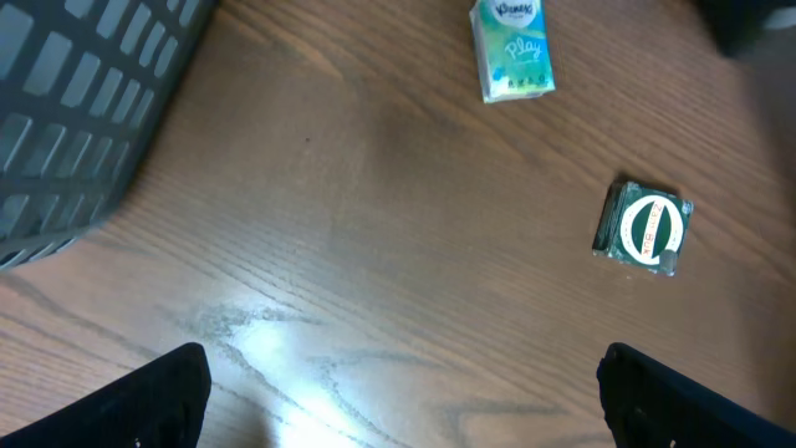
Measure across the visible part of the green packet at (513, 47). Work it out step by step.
Actual size ≈ 5.0 cm
Edge pixels: (477, 53), (546, 43)
Apparent size = √((546 - 477)² + (53 - 43)²) = 70 px
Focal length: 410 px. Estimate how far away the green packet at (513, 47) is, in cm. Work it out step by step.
Distance from the camera = focal length × actual size / apparent size = 410 × 5.0 / 70 = 29.3 cm
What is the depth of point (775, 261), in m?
0.371
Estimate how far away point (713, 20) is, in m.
0.354
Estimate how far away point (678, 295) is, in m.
0.360
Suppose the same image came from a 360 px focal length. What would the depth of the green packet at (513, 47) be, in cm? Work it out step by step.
Distance from the camera = focal length × actual size / apparent size = 360 × 5.0 / 70 = 25.7 cm
